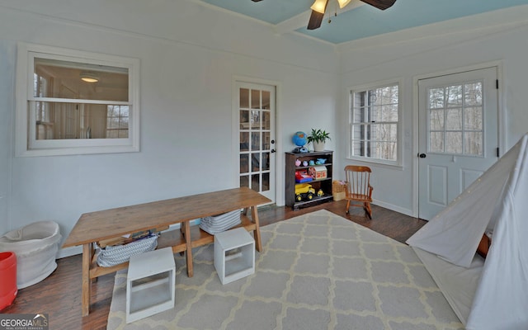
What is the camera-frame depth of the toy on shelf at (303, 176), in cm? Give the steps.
Edges: (295, 178), (313, 178)
Real size across the view: about 31.2 cm
Size in the image = 313 - 295 = 18 px
Focal length: about 230 px
Depth = focal length * real size / size in the image = 230 * 31.2 / 18 = 398.7 cm
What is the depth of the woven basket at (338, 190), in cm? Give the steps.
Edges: (339, 180), (339, 200)
Real size across the view: about 38.3 cm
Size in the image = 200 - 180 = 20 px
Depth = focal length * real size / size in the image = 230 * 38.3 / 20 = 440.4 cm
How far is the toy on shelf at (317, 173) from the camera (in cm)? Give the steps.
Edges: (308, 172), (327, 172)
Real size across the view: about 33.3 cm
Size in the image = 327 - 308 = 19 px
Depth = focal length * real size / size in the image = 230 * 33.3 / 19 = 403.1 cm
